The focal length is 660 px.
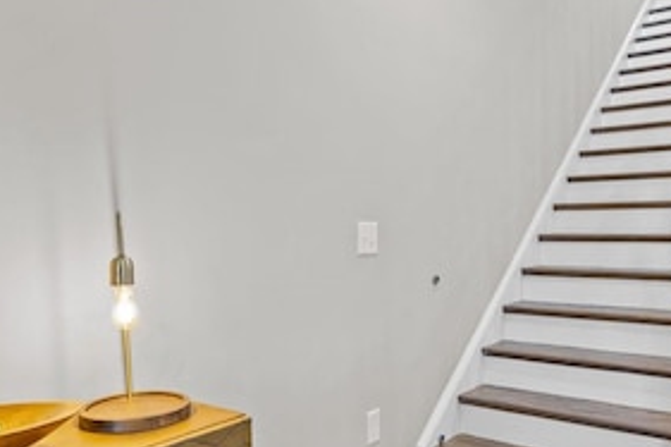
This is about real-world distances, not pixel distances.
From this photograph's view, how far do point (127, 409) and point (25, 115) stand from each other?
2.26 ft

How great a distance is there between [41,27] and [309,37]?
3.03ft

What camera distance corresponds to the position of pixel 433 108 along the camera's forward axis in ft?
9.35

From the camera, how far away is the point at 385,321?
256cm

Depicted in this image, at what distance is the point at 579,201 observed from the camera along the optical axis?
3.96 m

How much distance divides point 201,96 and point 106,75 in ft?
0.96

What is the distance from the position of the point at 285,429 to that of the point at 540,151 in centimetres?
242

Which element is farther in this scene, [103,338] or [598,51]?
[598,51]

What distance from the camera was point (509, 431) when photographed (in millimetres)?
2822

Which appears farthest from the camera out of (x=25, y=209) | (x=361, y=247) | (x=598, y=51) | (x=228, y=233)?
(x=598, y=51)

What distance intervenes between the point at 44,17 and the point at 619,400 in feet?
8.47

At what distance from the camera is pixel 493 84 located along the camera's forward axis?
332 cm

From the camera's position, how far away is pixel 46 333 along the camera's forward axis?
5.08 feet

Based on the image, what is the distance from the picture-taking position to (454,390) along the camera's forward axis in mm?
2939

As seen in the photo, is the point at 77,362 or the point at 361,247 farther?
the point at 361,247

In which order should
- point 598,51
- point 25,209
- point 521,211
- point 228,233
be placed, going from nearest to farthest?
point 25,209, point 228,233, point 521,211, point 598,51

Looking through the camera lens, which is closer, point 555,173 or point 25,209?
point 25,209

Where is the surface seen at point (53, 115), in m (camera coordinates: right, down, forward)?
(-0.64, -0.25, 1.56)

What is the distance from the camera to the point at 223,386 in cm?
193

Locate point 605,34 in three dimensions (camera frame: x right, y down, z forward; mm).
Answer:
(2020, -1399, 4875)

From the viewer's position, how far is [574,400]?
9.43 feet

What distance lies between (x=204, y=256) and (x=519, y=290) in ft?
6.98

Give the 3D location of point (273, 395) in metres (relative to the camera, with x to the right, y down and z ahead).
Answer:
(-0.19, 0.54, 2.09)
